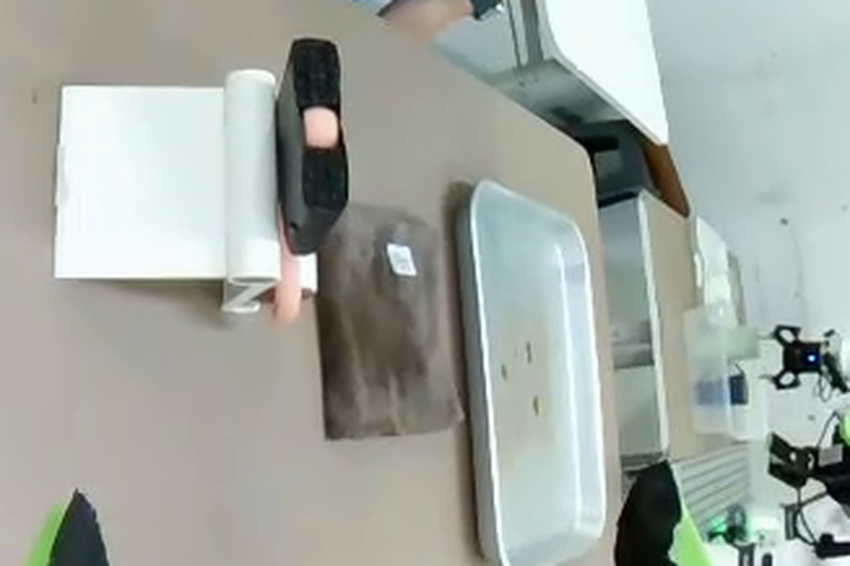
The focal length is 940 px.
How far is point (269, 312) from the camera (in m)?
0.59
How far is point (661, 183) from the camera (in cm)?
358.0
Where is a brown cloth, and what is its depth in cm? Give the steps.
Location: (380, 305)
Endpoints: (376, 209), (395, 434)
Apparent span = √((395 − 376)² + (434 − 209)²) = 226 px
Real span ≈ 16.8 cm
Depth = focal length × real span ÷ apparent span = 940 × 16.8 ÷ 226 = 69.9 cm
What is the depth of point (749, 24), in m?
3.39
